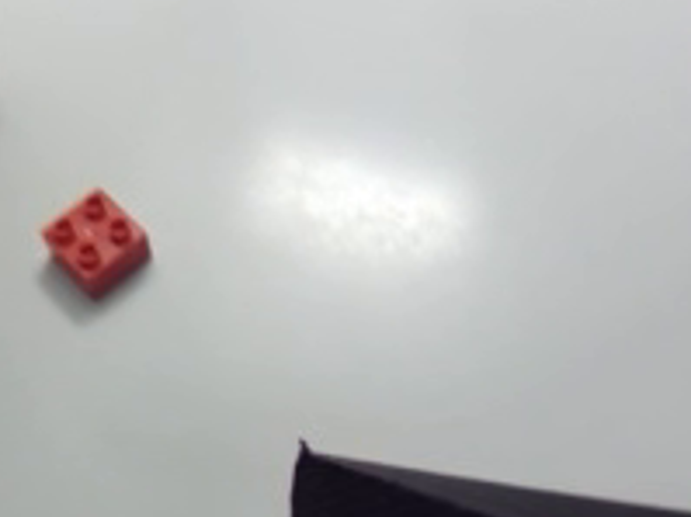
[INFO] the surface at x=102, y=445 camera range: 28 cm.
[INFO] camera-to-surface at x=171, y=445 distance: 28 cm.
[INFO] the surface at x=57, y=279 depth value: 31 cm.
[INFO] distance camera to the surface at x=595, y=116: 38 cm.
